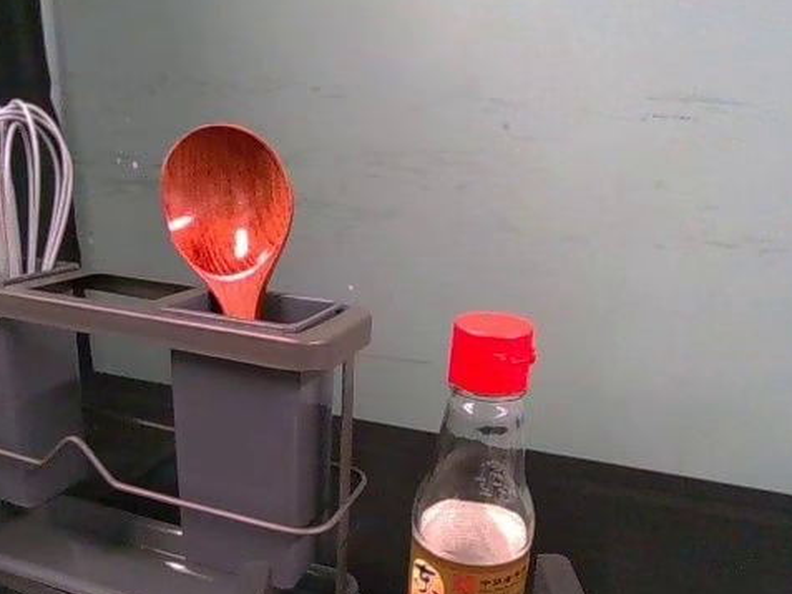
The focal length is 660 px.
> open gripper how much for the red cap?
30 millimetres.
